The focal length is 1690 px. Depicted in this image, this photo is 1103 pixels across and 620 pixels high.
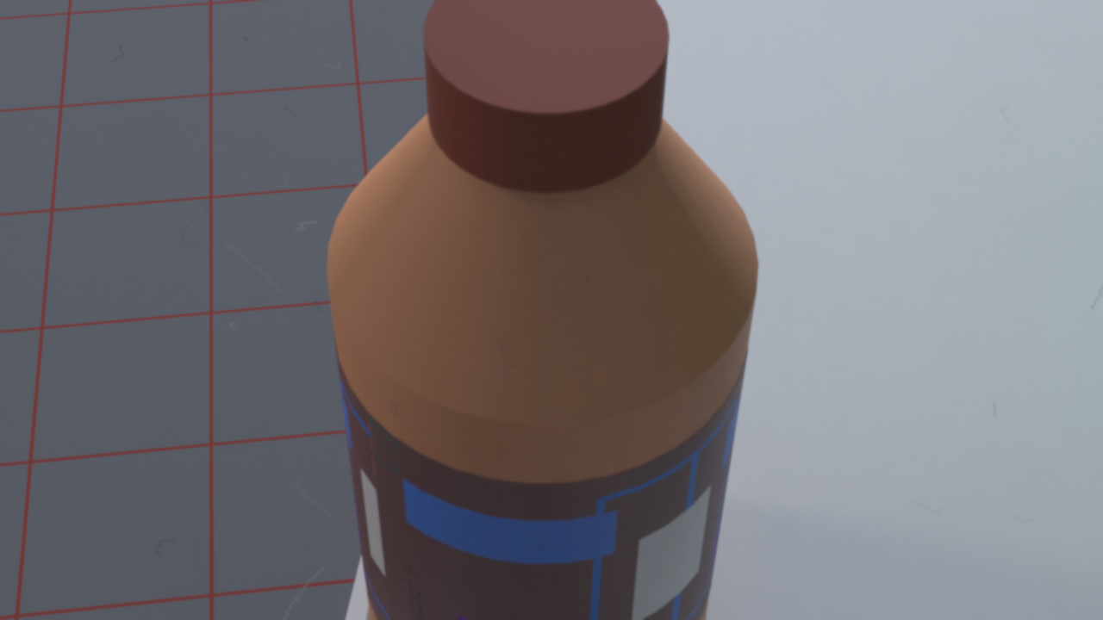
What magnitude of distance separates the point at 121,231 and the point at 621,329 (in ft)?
0.597

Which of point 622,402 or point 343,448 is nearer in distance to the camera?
point 622,402

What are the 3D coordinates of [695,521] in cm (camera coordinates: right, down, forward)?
(2.1, 3.1, 25.1)

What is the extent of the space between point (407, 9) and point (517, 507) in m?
0.214

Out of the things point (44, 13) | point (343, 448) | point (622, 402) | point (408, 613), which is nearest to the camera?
point (622, 402)

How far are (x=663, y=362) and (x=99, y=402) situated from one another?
155 millimetres

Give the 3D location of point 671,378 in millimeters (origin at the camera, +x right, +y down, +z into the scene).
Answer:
(16, 9, 219)

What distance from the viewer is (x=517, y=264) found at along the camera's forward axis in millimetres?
211

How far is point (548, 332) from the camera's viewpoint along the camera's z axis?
213 millimetres

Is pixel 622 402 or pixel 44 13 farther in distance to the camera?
pixel 44 13

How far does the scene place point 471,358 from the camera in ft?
0.705

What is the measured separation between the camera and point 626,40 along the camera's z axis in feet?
0.672

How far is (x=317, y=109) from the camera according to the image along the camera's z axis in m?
0.391

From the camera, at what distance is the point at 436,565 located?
0.247 meters

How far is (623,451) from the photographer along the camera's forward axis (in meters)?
0.223

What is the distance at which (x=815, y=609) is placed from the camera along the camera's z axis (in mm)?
302

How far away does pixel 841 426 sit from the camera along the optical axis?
33.0 centimetres

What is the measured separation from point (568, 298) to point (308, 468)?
12.6cm

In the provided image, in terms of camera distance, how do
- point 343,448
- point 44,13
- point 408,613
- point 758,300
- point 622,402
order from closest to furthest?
point 622,402, point 408,613, point 343,448, point 758,300, point 44,13

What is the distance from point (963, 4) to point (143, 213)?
205 millimetres

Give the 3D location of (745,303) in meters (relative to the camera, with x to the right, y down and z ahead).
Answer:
(0.026, -0.001, 0.228)
